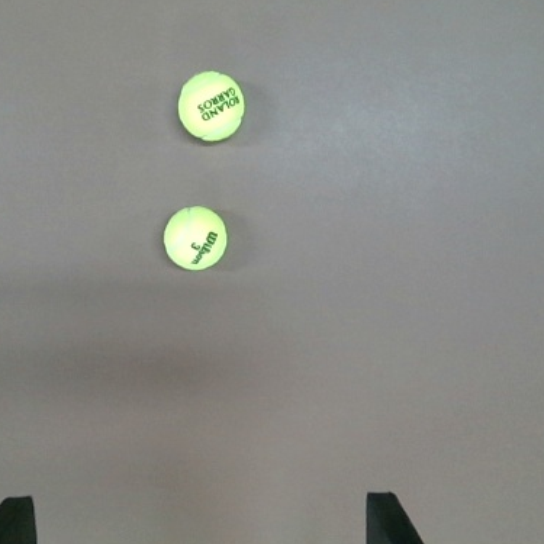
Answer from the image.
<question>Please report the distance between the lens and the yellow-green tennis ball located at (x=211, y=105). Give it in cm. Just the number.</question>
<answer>55.4</answer>
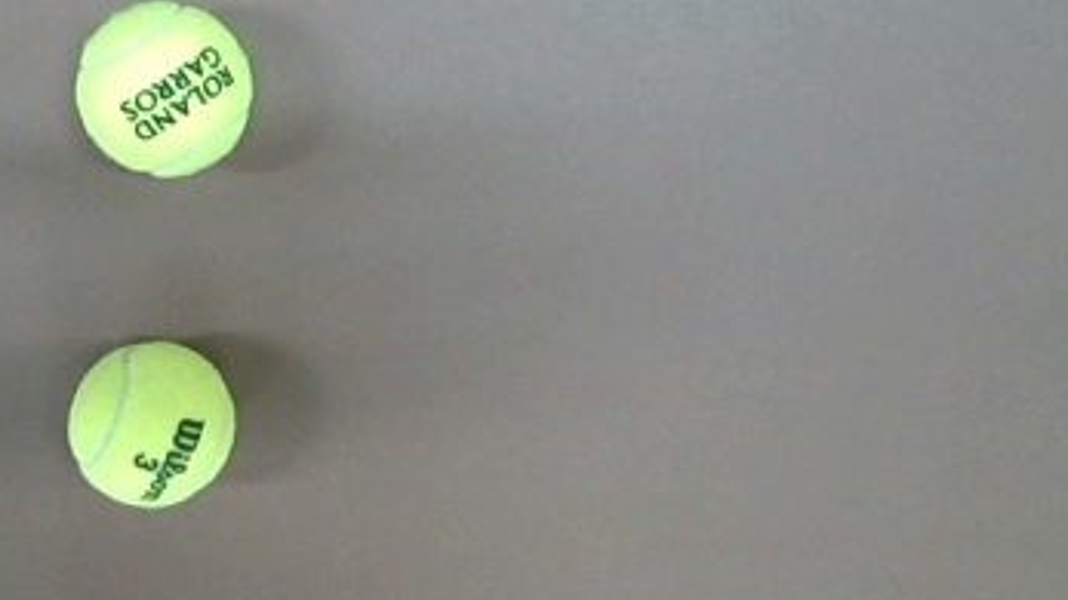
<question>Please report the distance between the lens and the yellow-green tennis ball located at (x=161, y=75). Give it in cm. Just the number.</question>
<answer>44.0</answer>
